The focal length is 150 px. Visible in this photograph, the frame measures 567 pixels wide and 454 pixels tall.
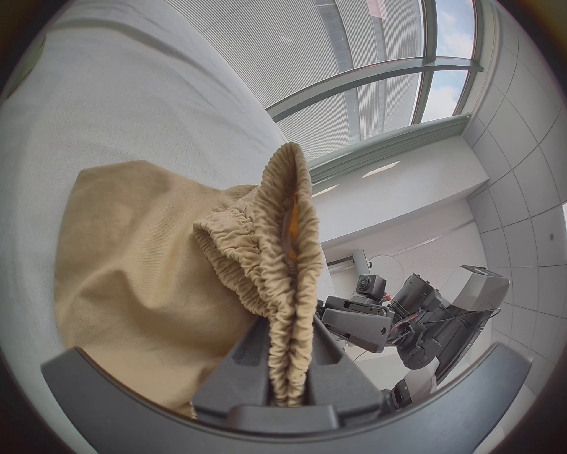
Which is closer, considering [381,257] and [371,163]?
[371,163]

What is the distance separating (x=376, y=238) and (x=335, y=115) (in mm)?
1890

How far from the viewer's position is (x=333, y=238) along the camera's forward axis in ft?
6.288

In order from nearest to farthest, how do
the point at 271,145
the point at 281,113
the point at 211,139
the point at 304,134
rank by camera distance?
the point at 211,139, the point at 271,145, the point at 281,113, the point at 304,134

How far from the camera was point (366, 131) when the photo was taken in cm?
136.1

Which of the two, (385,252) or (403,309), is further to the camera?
(385,252)

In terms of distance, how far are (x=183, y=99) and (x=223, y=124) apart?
138mm

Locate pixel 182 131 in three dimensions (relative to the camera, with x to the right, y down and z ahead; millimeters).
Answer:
(-179, -169, 215)

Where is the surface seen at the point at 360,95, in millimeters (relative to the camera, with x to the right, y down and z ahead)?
(659, -1122, 968)

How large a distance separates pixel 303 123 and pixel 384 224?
5.204 feet

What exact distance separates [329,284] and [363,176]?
1593 millimetres

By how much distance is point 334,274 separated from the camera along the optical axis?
243.6cm

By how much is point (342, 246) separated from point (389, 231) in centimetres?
80.3

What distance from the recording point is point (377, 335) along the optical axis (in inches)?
4.11

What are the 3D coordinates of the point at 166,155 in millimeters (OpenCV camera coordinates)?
(-173, -106, 179)

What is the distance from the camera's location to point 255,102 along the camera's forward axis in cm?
77.5

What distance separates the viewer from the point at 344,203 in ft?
6.222

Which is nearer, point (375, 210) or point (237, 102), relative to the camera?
point (237, 102)

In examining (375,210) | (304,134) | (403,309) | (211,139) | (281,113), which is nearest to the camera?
(403,309)

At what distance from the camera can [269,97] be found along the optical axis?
0.992 metres

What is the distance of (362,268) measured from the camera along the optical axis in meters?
1.939

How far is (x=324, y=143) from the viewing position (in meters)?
1.450

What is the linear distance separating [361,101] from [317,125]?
1.501 ft
